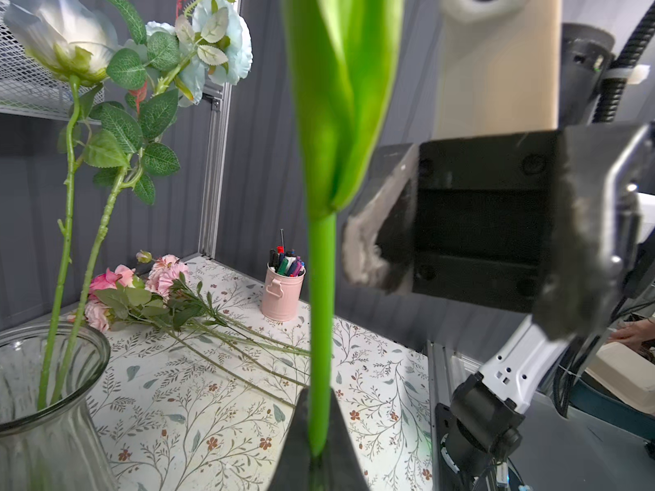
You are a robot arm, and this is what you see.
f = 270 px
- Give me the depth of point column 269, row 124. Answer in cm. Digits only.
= 74.2
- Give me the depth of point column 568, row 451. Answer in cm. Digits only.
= 55.3
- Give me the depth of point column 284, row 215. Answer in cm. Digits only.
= 79.4
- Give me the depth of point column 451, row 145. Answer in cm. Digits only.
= 11.1
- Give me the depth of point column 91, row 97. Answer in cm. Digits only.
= 24.9
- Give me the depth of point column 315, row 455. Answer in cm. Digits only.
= 6.7
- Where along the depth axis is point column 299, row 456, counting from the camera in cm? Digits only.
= 6.5
